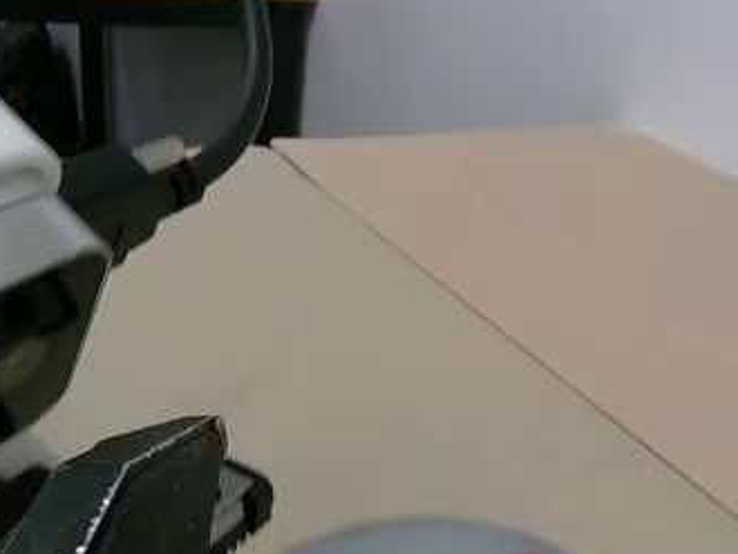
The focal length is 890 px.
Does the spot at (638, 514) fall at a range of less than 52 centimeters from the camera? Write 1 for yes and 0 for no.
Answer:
1
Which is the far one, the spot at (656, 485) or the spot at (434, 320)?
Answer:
spot at (434, 320)
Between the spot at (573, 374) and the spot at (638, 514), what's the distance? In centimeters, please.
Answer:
11.3
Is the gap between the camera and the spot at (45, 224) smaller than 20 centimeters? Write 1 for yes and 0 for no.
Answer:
1
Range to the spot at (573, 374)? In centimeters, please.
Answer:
45.6
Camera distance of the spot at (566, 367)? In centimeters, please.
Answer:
46.0
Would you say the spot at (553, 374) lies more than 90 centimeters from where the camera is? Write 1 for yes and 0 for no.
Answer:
0
